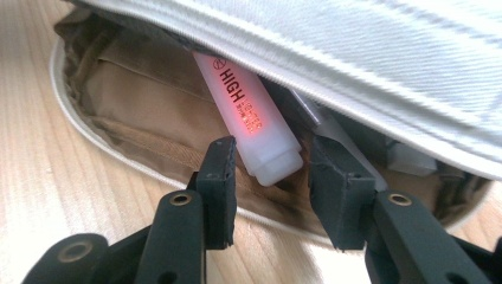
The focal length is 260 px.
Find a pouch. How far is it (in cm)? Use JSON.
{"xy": [135, 94], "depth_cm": 13.8}
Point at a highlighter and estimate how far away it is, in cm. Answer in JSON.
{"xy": [249, 121], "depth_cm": 9.6}
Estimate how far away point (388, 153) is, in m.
0.124
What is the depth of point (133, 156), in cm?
12.1
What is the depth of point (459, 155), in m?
0.064
